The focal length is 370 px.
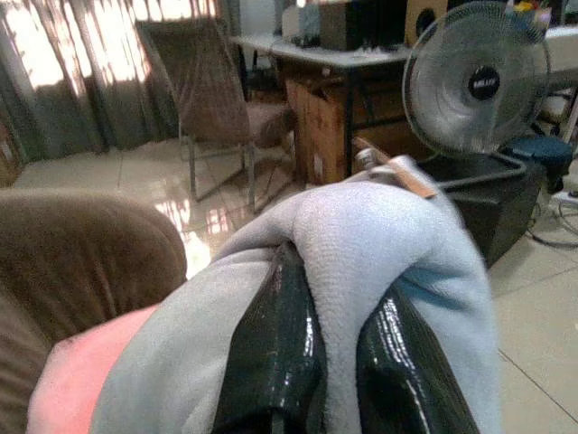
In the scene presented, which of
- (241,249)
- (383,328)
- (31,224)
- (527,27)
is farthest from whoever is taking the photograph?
(527,27)

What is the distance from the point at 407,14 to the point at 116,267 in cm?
124.2

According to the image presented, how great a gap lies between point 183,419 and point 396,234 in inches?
2.52

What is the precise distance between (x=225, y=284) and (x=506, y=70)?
1205 millimetres

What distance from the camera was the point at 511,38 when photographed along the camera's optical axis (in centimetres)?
101.9

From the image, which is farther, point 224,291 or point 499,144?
point 499,144

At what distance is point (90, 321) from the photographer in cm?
60.1

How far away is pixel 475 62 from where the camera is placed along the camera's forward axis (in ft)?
3.37

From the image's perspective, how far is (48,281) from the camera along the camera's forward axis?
55.6 cm

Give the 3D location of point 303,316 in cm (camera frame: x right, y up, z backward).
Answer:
(0.2, -1.7, -6.2)

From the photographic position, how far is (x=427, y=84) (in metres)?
1.04

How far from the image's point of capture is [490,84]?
3.276ft

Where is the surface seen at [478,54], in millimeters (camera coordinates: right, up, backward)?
(528, 459, -1035)

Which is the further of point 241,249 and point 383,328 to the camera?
point 241,249

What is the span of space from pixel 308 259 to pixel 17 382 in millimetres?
574

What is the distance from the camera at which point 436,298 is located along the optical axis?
0.304 feet

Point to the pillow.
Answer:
(361,235)

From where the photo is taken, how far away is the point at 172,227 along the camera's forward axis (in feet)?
2.28
